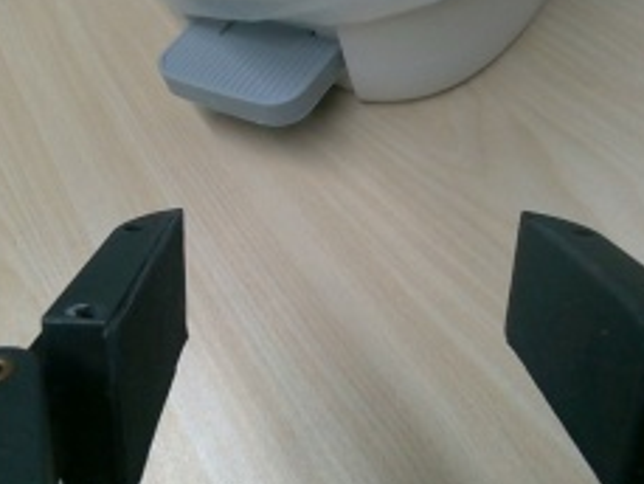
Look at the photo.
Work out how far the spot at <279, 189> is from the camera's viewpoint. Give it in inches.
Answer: 8.8 inches
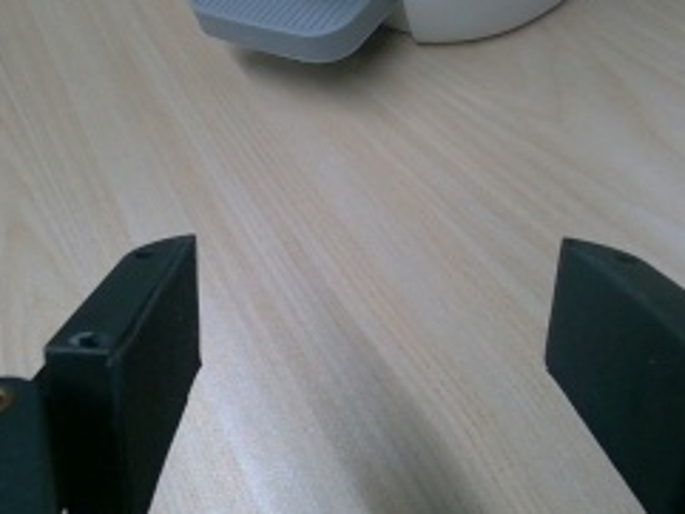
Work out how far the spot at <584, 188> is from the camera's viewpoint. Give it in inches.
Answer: 6.6 inches
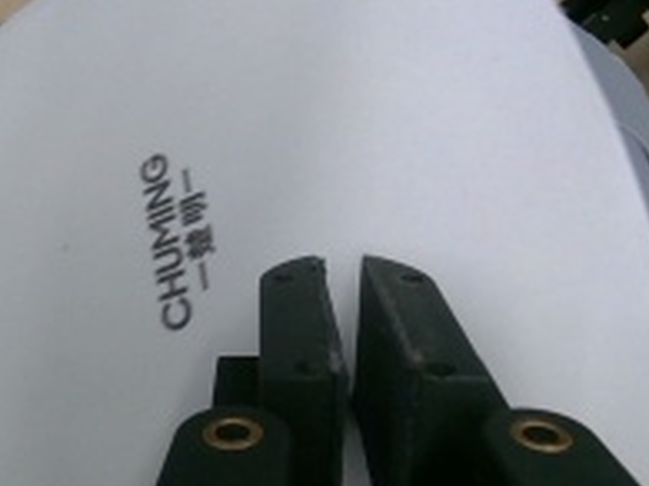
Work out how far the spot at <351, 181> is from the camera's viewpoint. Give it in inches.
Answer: 5.2 inches
